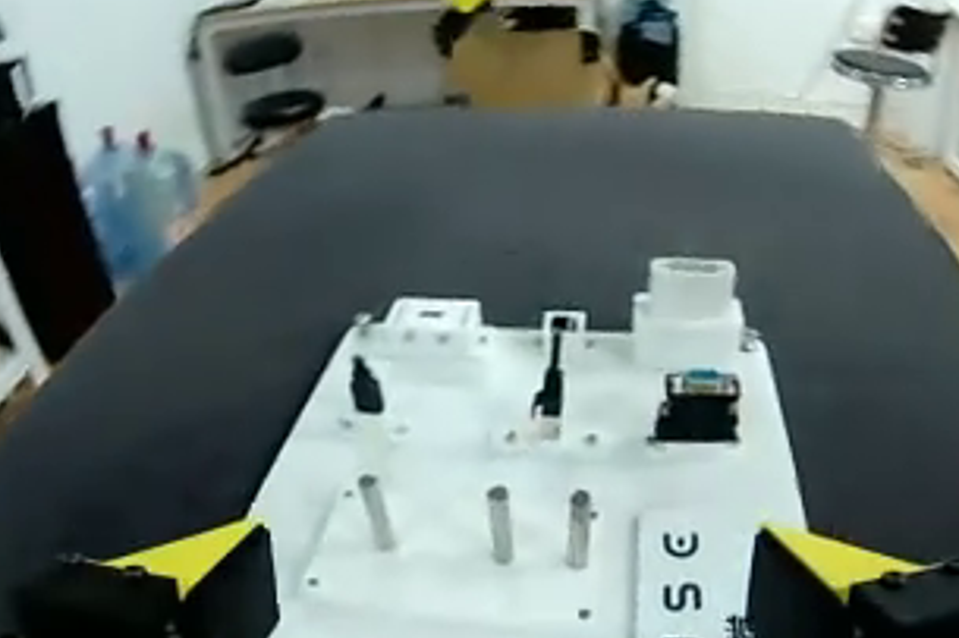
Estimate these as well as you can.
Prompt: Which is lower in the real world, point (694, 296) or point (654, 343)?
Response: Point (654, 343).

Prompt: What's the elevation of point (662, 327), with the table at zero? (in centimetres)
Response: 2.9 centimeters.

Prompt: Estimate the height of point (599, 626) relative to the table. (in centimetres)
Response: 0.0 centimeters.

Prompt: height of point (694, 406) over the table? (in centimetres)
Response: 3.5 centimeters.

